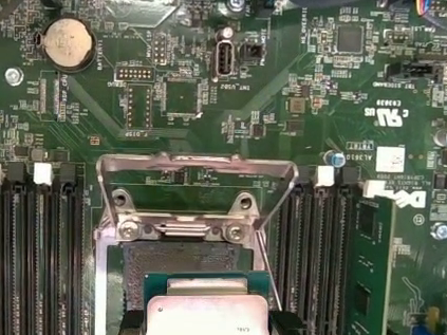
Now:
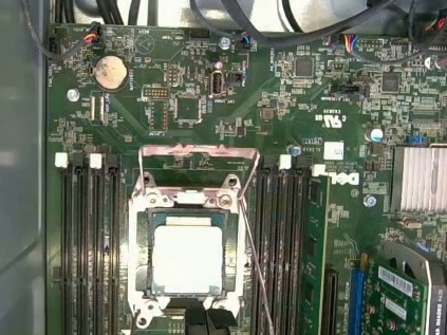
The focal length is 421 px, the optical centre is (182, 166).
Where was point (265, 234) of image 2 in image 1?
[292, 277]
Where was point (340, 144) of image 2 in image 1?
[400, 150]
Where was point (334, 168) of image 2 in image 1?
[391, 184]
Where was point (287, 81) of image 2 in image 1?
[326, 59]
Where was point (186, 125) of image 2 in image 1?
[179, 121]
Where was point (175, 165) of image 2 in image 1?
[164, 179]
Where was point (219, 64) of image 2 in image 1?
[228, 32]
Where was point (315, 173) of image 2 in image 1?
[368, 193]
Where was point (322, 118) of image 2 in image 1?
[375, 113]
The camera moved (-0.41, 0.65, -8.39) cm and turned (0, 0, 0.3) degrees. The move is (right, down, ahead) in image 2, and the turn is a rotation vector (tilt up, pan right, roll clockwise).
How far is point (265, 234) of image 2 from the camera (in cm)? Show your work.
Match in image 1: (292, 277)
Lens distortion: small
Without the rotation = (292, 277) rotated by (0, 0, -0.3) degrees = (293, 276)
Disparity in y = 276 - 234 = 42 px
Pixels from centre = 276 - 166 = 110 px
Depth = (focal length × move down - pixels from centre × move ahead) / disparity = (421 × 0.65 - 110 × (-8.39)) / 42 = (273.65 - (-922.9)) / 42 = 1196.55 / 42 = 28.5 cm
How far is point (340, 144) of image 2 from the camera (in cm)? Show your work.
Match in image 1: (400, 150)
Lens distortion: small
Without the rotation = (400, 150) rotated by (0, 0, -0.3) degrees = (400, 149)
Disparity in x = 400 - 340 = 60 px
Pixels from centre = 400 - 182 = 218 px
Depth = (focal length × move right - pixels from centre × move ahead) / disparity = (421 × (-0.41) - 218 × (-8.39)) / 60 = (-172.61 - (-1829.02)) / 60 = 1656.41 / 60 = 27.6 cm
